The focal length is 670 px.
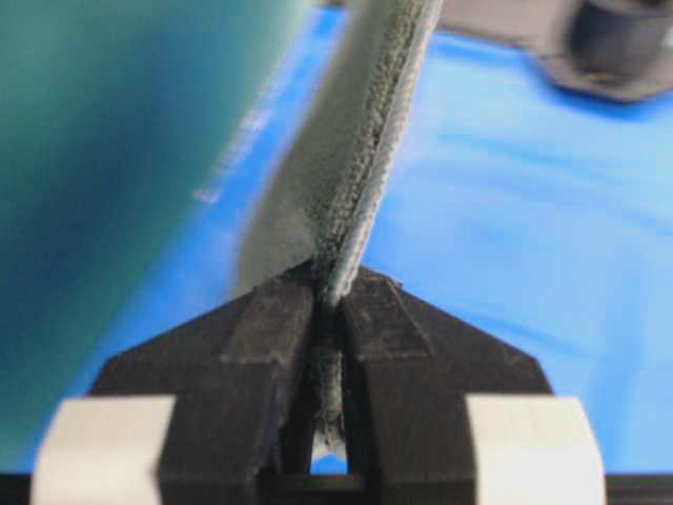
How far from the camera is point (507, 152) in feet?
2.300

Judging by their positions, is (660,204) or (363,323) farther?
(660,204)

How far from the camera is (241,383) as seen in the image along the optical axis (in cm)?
9.1

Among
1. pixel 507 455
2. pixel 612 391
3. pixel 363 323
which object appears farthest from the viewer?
pixel 612 391

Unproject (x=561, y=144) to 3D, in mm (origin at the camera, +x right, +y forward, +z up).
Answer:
(252, 711, 110)

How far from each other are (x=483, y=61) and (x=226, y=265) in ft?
1.265

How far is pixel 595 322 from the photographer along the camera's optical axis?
23.29 inches

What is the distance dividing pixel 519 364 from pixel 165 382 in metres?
0.049

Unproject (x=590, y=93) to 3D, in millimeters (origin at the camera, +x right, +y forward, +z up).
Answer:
(294, 737, 171)

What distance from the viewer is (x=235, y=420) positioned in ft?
0.285

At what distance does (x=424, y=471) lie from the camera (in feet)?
0.255

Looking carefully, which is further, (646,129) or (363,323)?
(646,129)

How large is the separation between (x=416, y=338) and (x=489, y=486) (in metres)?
0.029

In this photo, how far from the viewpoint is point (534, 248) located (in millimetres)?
635

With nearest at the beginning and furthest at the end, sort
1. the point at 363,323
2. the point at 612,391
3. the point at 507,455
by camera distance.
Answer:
the point at 507,455, the point at 363,323, the point at 612,391

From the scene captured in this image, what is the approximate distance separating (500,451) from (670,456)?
0.537 metres

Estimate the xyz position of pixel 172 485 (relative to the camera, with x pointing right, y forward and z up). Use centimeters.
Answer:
(-1.7, 7.6, -2.7)

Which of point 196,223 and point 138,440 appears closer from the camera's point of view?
point 138,440

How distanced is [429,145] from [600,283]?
22.1 cm

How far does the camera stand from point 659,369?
566 mm

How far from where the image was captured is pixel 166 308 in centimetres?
61.2

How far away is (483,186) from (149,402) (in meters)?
0.623

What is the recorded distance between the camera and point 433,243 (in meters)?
0.632
